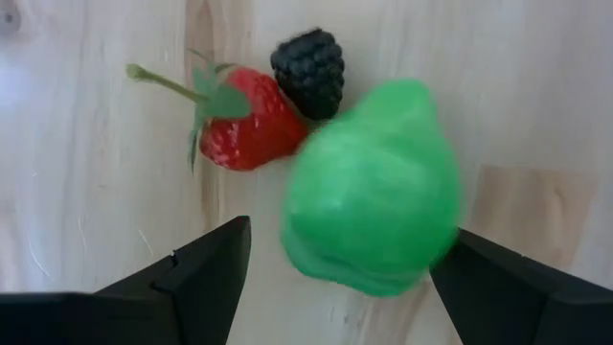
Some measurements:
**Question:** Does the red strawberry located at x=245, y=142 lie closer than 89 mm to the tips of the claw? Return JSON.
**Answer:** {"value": true}

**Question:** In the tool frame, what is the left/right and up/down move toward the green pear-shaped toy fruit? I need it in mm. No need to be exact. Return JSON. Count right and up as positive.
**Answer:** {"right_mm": 4, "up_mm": 24}

